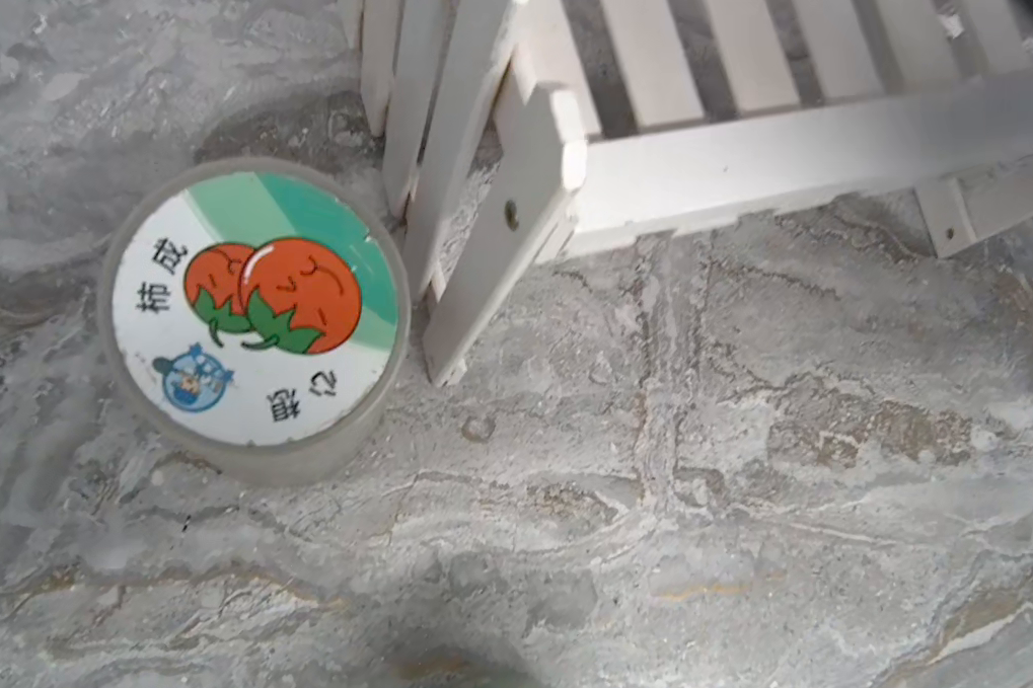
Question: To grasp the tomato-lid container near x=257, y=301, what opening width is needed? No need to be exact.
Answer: 3 in

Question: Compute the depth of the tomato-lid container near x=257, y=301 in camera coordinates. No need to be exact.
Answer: 7 in

